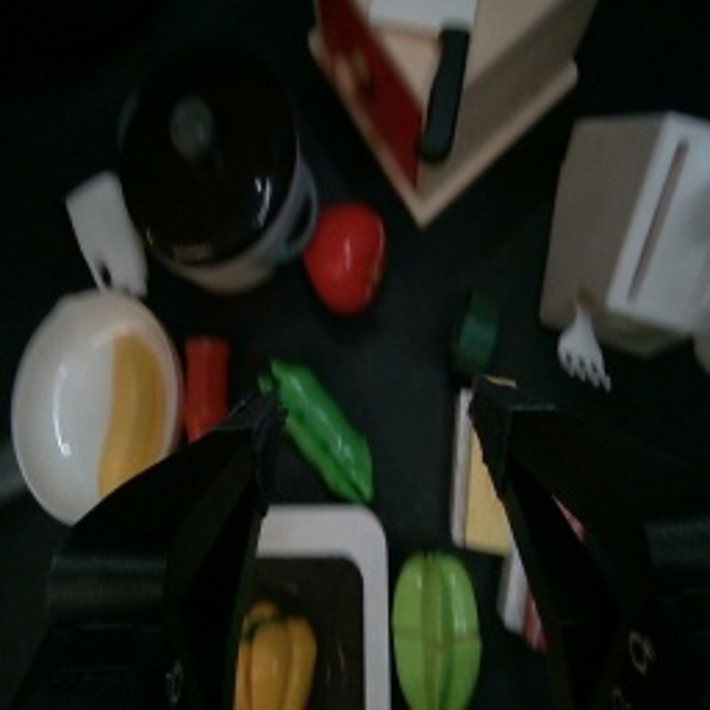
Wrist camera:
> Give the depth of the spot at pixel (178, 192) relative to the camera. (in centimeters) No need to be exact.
26 centimeters
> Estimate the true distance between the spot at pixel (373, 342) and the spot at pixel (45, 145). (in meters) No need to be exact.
0.30 meters
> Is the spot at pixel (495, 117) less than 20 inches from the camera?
Yep
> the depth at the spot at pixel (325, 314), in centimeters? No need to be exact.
31 centimeters
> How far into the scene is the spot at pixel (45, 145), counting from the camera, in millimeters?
357 millimeters
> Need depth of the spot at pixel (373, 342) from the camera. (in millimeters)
306 millimeters
